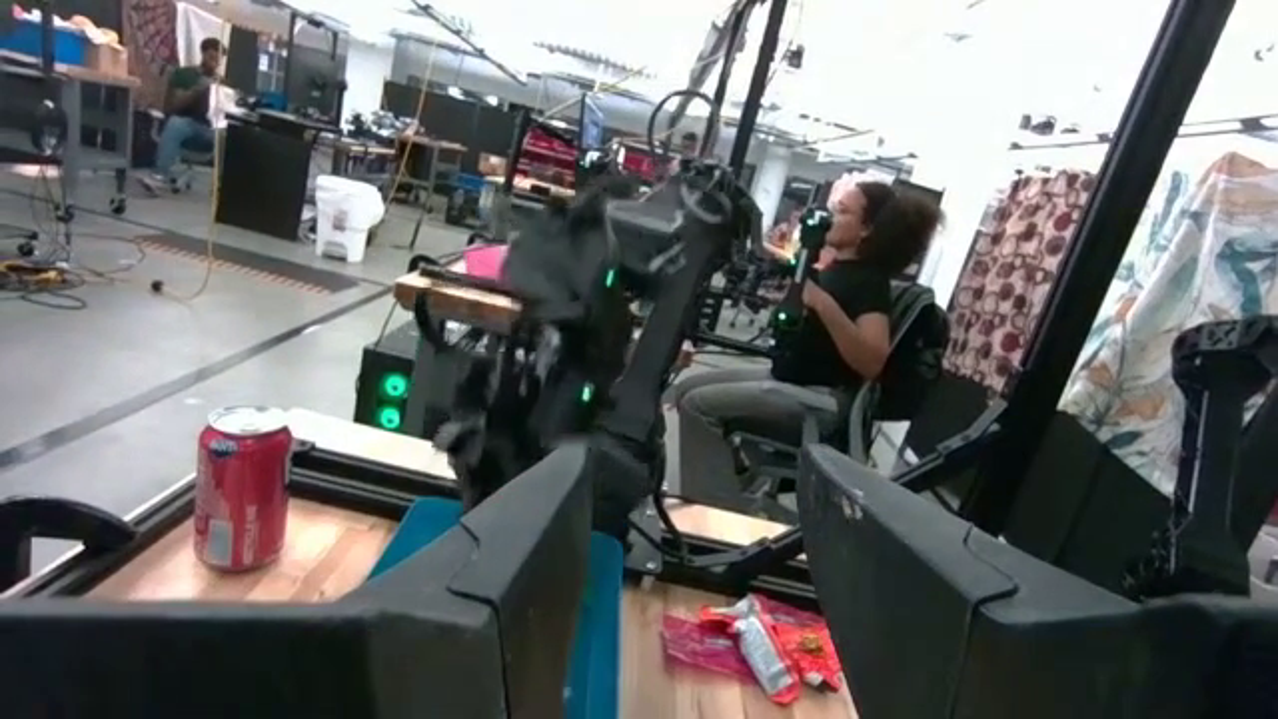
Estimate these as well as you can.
est. length of the red can near (246,438): 5.2 inches
